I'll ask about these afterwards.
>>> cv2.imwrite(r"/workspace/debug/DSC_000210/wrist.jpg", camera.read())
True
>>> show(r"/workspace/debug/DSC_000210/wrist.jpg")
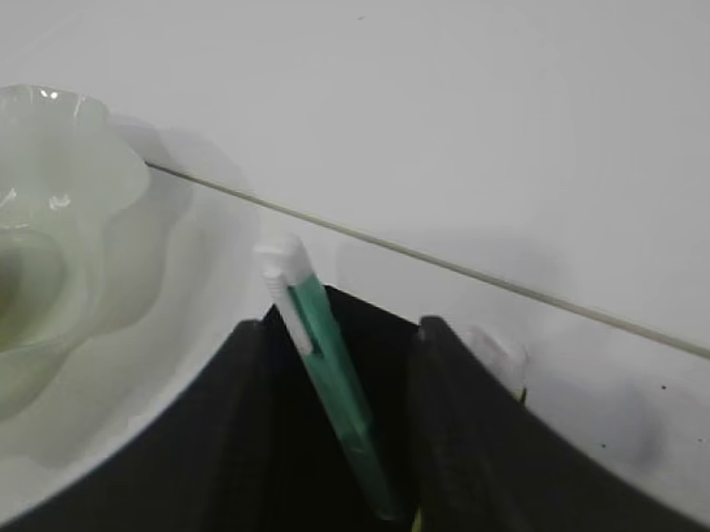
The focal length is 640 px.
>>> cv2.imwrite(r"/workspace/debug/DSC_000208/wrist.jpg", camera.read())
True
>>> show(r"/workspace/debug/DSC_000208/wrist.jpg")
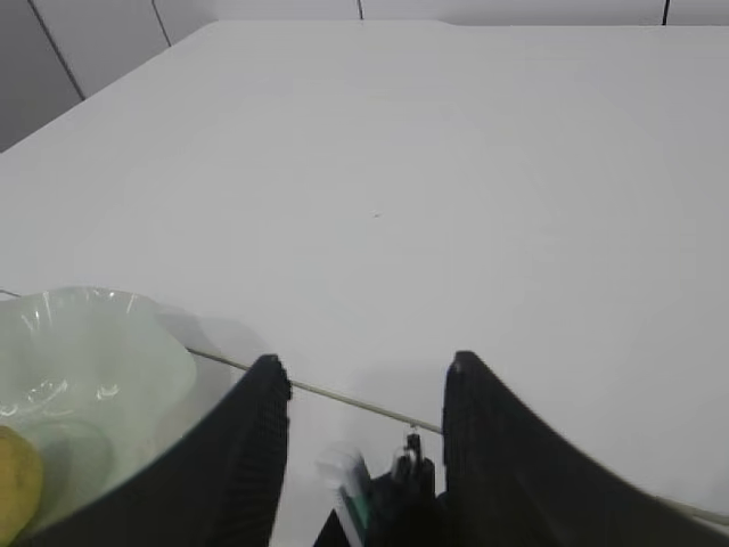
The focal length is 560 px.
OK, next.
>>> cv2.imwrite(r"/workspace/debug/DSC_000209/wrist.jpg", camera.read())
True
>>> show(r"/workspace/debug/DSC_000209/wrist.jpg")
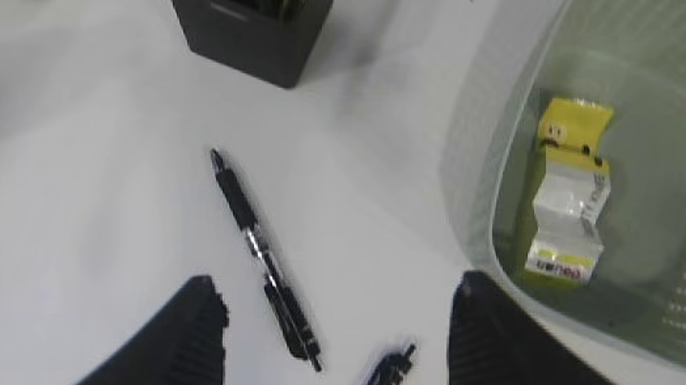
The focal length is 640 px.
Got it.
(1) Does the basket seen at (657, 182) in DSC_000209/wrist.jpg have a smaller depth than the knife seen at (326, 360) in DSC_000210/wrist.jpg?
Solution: nope
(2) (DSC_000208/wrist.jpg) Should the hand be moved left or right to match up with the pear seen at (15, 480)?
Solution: left
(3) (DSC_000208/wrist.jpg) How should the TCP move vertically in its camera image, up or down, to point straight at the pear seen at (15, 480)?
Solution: down
